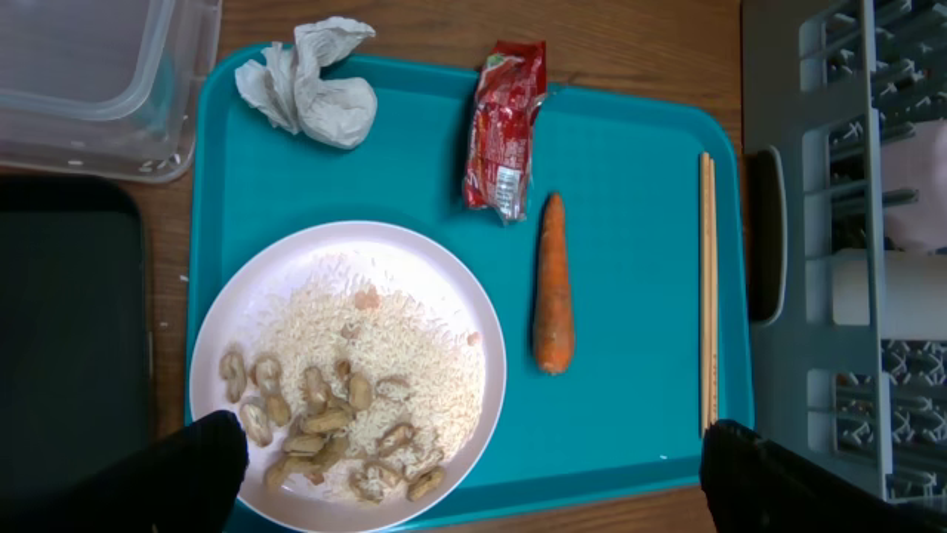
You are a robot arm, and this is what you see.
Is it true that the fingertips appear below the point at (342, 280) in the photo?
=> yes
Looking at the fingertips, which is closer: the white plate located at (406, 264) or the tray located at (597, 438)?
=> the white plate
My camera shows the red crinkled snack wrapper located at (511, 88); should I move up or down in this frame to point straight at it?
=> up
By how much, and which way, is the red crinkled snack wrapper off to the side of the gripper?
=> 0.026m right
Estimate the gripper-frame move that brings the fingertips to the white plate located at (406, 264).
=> 0.044m left; 0.064m down; 0.212m forward
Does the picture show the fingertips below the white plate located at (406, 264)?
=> yes
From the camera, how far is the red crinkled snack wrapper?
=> 0.338m
